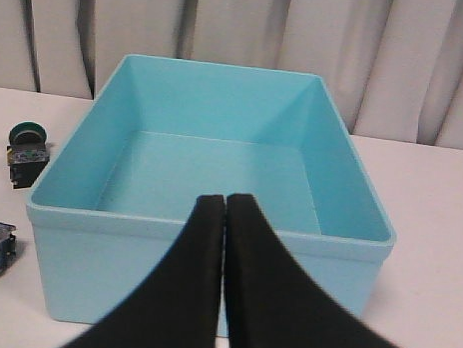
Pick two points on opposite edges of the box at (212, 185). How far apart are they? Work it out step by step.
Physical size: about 24.2 cm
Edge pixels: (32, 191), (368, 181)
Apparent size = sqrt((368 - 32)^2 + (191 - 181)^2) = 336 px
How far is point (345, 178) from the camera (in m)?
0.421
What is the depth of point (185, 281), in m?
0.076
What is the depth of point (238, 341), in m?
0.079
